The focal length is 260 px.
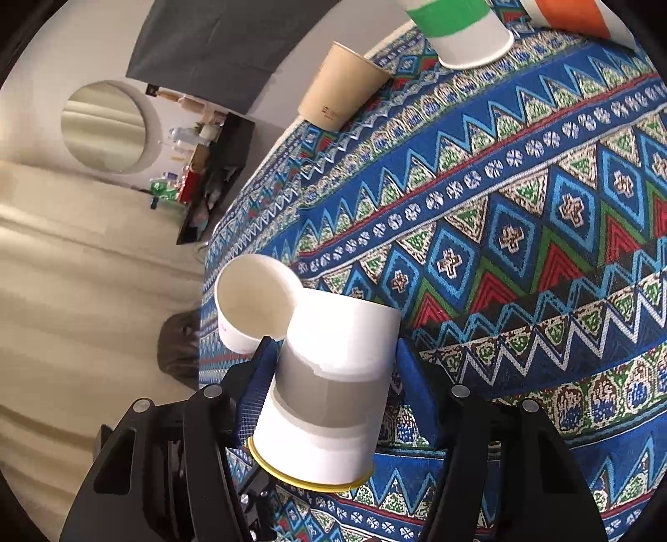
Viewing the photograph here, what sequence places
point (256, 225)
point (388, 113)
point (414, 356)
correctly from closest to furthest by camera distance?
point (414, 356) < point (388, 113) < point (256, 225)

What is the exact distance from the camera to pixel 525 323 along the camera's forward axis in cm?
9.0

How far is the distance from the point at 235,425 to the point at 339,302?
0.065 metres

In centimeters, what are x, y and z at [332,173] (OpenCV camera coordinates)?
(0.1, -10.3, 23.7)

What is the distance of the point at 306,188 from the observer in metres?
0.265

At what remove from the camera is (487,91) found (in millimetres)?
115

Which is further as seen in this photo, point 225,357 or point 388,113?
point 225,357

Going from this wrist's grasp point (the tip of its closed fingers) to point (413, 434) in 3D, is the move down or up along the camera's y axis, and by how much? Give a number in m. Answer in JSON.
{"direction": "down", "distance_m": 0.051}

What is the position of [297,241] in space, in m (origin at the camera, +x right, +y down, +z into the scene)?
(-0.034, -0.037, 0.258)

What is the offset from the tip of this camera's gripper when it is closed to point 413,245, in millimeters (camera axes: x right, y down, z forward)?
(49, -56, 20)

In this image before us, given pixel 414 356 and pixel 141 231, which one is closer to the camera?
pixel 414 356

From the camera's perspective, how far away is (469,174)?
12.5 centimetres

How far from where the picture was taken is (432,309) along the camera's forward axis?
0.131m

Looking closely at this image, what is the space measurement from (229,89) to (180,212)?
2.327ft

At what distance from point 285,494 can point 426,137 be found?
0.340 m

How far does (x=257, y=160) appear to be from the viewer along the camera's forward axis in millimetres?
1167

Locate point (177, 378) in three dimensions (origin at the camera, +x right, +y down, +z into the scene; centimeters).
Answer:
(-72.5, 47.5, 98.6)

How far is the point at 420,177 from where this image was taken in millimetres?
153

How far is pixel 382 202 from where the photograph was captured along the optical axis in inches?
6.95

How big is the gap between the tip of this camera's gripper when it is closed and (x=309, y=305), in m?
0.031

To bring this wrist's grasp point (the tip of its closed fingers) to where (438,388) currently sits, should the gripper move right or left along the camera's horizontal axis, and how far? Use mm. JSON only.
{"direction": "right", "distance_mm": 37}

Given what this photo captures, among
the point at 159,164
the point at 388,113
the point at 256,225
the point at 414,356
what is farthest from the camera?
the point at 159,164

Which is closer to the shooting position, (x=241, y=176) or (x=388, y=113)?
(x=388, y=113)

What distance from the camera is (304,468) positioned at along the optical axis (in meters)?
0.089

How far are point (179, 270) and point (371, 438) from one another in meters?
1.305

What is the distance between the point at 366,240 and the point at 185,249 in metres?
1.272

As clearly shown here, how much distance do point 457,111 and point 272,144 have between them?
1145mm
